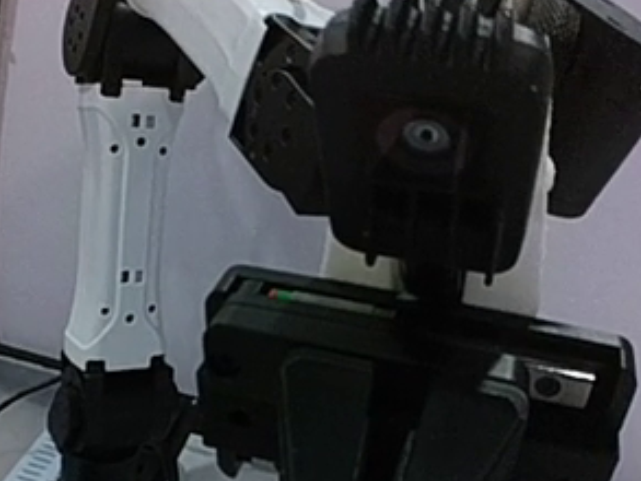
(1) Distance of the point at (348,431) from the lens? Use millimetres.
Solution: 144mm
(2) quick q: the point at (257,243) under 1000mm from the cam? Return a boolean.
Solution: true
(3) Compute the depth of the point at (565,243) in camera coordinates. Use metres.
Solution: 0.687m
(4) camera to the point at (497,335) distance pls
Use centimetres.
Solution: 16.7cm
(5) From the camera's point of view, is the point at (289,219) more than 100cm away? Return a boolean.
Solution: false
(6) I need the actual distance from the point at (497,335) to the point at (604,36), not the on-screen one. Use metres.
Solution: 0.087m
